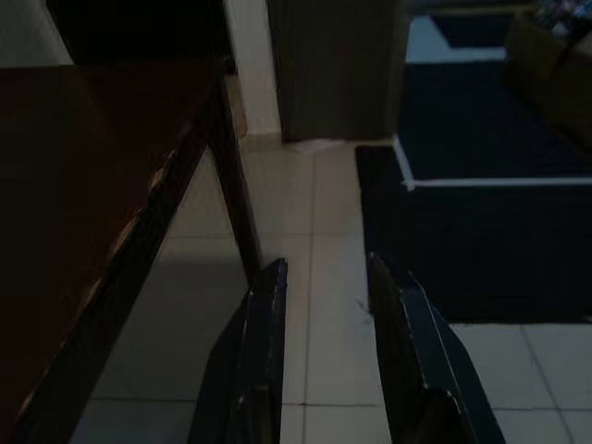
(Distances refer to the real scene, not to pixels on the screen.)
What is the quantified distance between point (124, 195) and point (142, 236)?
0.046 metres

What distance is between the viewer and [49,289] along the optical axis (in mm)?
287

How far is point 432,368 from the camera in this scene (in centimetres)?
6.8

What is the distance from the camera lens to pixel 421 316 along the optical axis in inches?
3.05

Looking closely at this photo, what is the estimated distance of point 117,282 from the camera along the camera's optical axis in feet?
1.038

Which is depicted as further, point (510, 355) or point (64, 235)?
point (510, 355)

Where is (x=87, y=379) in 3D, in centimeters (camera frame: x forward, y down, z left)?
(28.4, 12.0, 16.0)

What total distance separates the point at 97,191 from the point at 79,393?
0.187 meters

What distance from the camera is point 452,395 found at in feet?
0.211

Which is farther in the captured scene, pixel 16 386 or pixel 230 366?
pixel 16 386

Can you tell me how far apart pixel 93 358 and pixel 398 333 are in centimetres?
28.9

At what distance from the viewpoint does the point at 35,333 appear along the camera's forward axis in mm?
259

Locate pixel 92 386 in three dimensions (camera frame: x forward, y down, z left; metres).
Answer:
(0.293, 0.129, 0.161)

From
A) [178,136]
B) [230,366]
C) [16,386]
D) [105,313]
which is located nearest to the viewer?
[230,366]

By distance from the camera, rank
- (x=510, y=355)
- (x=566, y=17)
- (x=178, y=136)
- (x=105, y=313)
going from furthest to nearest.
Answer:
(x=566, y=17) > (x=510, y=355) > (x=178, y=136) > (x=105, y=313)

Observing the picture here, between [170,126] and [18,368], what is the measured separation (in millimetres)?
301

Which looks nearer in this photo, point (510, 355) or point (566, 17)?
point (510, 355)

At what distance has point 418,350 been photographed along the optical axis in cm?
7.1

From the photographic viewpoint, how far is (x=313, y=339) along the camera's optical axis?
3.168ft

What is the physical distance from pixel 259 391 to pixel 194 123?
453mm

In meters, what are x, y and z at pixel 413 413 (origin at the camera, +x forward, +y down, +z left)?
(0.070, 0.036, -0.021)

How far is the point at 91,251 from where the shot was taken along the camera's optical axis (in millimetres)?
315

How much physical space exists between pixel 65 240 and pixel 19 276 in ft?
0.141
